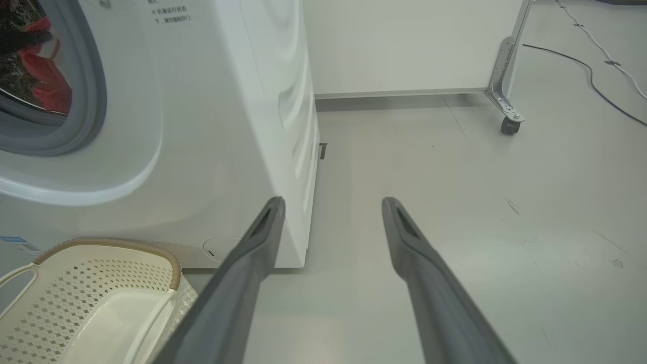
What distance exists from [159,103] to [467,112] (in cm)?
84.9

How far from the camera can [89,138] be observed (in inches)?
10.63

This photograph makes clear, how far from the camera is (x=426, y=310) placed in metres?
0.064

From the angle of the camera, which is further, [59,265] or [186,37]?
[59,265]

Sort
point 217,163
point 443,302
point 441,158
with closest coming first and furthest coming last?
1. point 443,302
2. point 217,163
3. point 441,158

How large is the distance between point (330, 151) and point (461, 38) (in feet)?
1.540

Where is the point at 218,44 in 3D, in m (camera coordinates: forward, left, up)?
(0.184, 0.077, 0.100)

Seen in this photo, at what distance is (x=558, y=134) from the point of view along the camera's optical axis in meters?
0.678

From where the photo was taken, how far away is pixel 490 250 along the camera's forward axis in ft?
1.505

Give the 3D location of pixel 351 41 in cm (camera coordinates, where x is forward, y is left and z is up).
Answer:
(68.9, -8.0, 38.5)

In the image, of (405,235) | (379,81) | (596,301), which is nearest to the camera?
(405,235)

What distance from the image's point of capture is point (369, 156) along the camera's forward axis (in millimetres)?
678

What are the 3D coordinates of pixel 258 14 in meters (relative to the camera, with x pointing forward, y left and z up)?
(0.247, 0.064, 0.165)

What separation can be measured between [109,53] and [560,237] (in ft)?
2.371

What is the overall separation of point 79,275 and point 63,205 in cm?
15.4

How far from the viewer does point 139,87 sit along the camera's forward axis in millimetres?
226

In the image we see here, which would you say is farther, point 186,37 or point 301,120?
point 301,120

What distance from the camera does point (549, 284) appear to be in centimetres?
40.3

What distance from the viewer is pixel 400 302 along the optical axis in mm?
403

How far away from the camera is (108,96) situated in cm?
23.5

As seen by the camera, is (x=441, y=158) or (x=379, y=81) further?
(x=379, y=81)

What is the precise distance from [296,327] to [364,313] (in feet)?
0.355

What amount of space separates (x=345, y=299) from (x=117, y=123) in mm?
392
